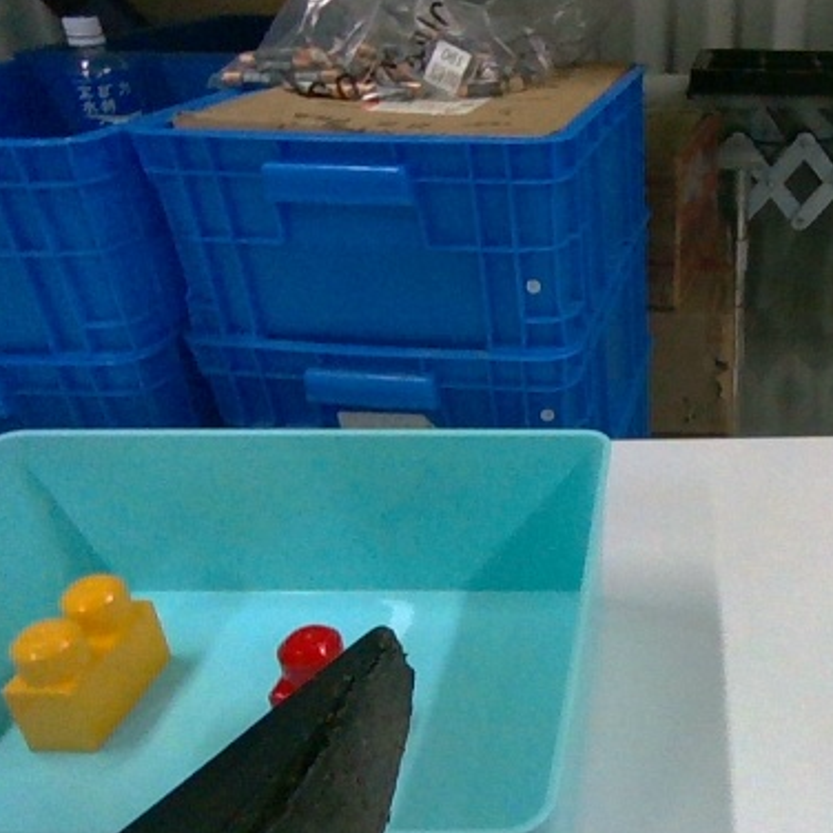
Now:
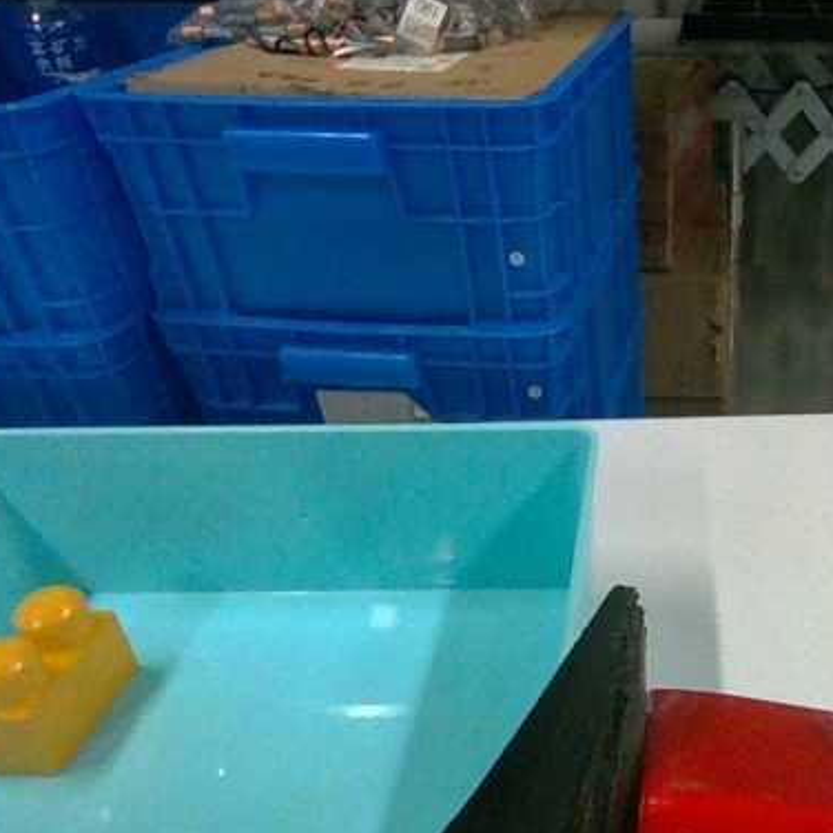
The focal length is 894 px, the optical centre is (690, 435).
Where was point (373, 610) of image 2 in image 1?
[392, 609]
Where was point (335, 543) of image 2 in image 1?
[359, 544]
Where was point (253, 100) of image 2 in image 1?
[291, 136]
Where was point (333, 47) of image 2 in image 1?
[363, 92]
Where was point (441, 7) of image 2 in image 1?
[466, 56]
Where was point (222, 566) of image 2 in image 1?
[251, 564]
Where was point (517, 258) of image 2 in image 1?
[533, 285]
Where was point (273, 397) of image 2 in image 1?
[296, 418]
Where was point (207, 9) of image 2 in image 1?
[246, 57]
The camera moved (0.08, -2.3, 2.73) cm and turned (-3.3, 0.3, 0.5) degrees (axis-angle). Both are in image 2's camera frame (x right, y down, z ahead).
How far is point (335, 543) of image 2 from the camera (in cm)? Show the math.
Same point in image 1: (359, 544)
Lens distortion: small
Without the rotation = (359, 544) rotated by (3.3, -0.3, -0.5) degrees = (356, 495)
Disparity in y = 495 - 543 = -48 px
Pixels from centre = 495 - 435 = 60 px
Depth = (focal length * move down - pixels from centre * move ahead) / disparity = (894 * (-2.3) - 60 * 2.73) / (-48) = (-2056.2 - 163.8) / (-48) = -2220 / (-48) = 46.2 cm
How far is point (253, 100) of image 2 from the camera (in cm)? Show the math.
Same point in image 1: (291, 136)
Lens distortion: small
Without the rotation = (291, 136) rotated by (3.3, -0.3, -0.5) degrees = (274, 80)
Disparity in x = 274 - 253 = 21 px
Pixels from centre = 274 - 690 = -416 px
Depth = (focal length * move right - pixels from centre * move ahead) / disparity = (894 * 0.08 - (-416) * 2.73) / 21 = (71.52 - (-1135.68)) / 21 = 1207.2 / 21 = 57.5 cm
